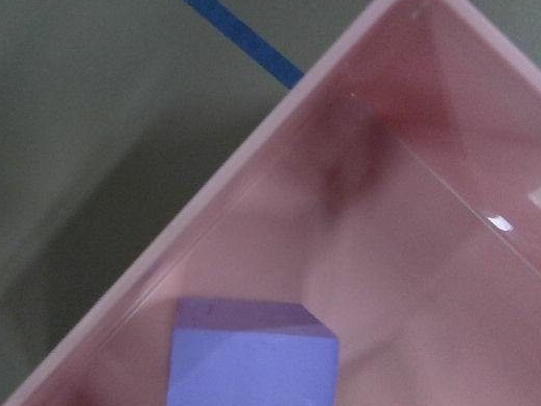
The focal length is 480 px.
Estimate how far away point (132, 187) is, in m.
0.239
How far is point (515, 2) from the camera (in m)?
0.218
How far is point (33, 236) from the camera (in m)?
0.245
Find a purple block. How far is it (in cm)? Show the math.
Location: (255, 362)
Edges: (171, 378), (335, 385)
Apparent size = √((335 - 171)² + (385 - 378)²) = 164 px
True size ≈ 6.0 cm
Distance = focal length × true size / apparent size = 480 × 6.0 / 164 = 17.6 cm
